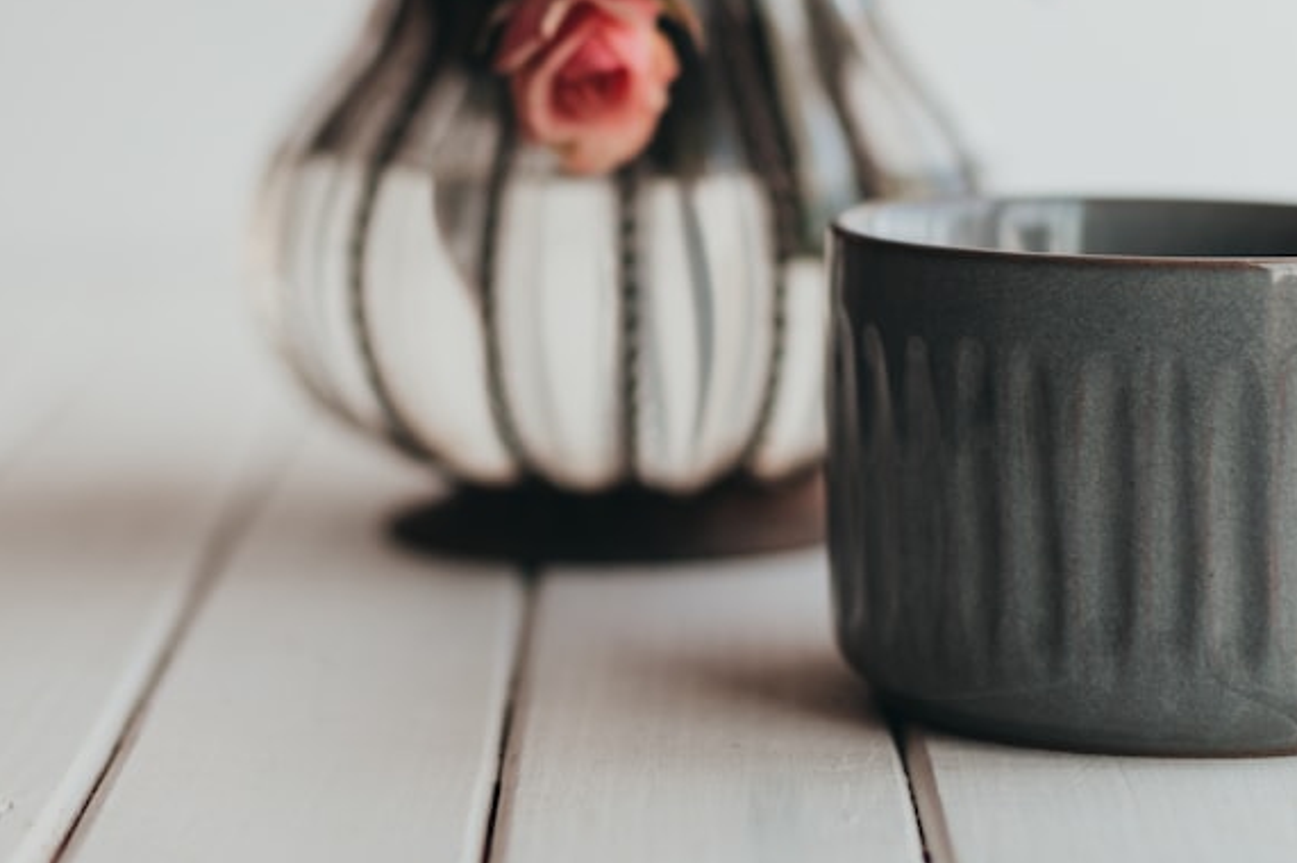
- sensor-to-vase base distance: 682 mm.
